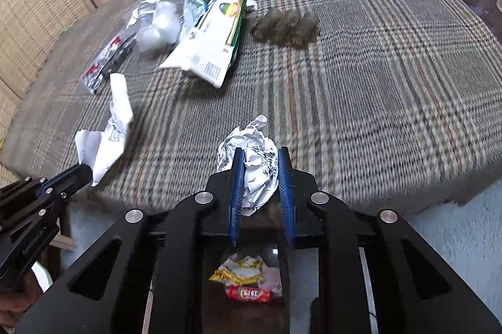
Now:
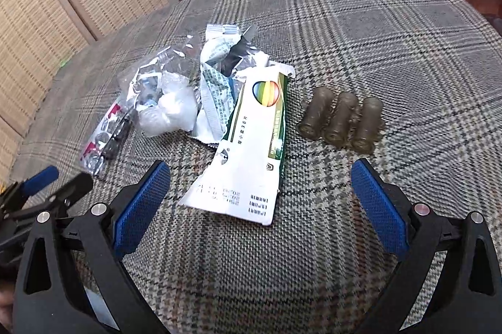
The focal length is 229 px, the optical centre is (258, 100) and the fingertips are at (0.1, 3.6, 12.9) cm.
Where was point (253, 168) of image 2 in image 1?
[212, 47]
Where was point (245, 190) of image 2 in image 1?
[204, 57]
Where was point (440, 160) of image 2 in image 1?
[368, 56]
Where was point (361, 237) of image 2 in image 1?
[293, 103]
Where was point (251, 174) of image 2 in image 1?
[210, 50]
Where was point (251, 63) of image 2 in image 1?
out of view
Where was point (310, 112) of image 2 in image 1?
[261, 23]
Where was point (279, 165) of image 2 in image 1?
[233, 50]
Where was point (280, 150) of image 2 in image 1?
[234, 41]
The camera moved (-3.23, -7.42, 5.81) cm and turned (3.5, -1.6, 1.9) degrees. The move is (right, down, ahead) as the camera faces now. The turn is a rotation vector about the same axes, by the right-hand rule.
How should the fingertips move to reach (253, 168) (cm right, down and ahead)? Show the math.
Same point in image 1: (212, 47)
Lens distortion: small
Corrected for the turn = (212, 47) rotated by (-3.5, 1.6, -1.9) degrees = (218, 63)
Shift in y = 63 − 168 = -105 px
Pixels from centre = 63 − 100 = -37 px
Depth = (focal length × move down − pixels from centre × move ahead) ÷ shift = (229 × (-7.42) − (-37) × 5.81) ÷ (-105) = (-1699.18 − (-214.97)) ÷ (-105) = -1484.21 ÷ (-105) = 14.1 cm
Right of the camera = (x − centre x) × depth ÷ focal length = (253 − 258) × 14.1 ÷ 229 = -0.3 cm
Down from the camera = (y − centre y) × depth ÷ focal length = (168 − 100) × 14.1 ÷ 229 = 4.2 cm
Offset = (right, down, depth) − fingertips = (-0.3, 4.2, 14.1) − (0.1, 3.6, 12.9) = (-0.4, 0.6, 1.2) cm
Between the fingers? maybe
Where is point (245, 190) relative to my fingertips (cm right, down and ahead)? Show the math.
Same point in image 1: (204, 57)
Lens distortion: small
Corrected for the turn = (204, 57) rotated by (-3.5, 1.6, -1.9) degrees = (210, 73)
Shift in y = 73 − 190 = -117 px
Pixels from centre = 73 − 100 = -27 px
Depth = (focal length × move down − pixels from centre × move ahead) ÷ shift = (229 × (-7.42) − (-27) × 5.81) ÷ (-117) = (-1699.18 − (-156.87)) ÷ (-117) = -1542.31 ÷ (-117) = 13.2 cm
Right of the camera ≈ -0.8 cm
Down from the camera ≈ 5.5 cm
Offset = (right, down, depth) − fingertips = (-0.8, 5.5, 13.2) − (0.1, 3.6, 12.9) = (-0.9, 1.9, 0.3) cm
Between the fingers? no
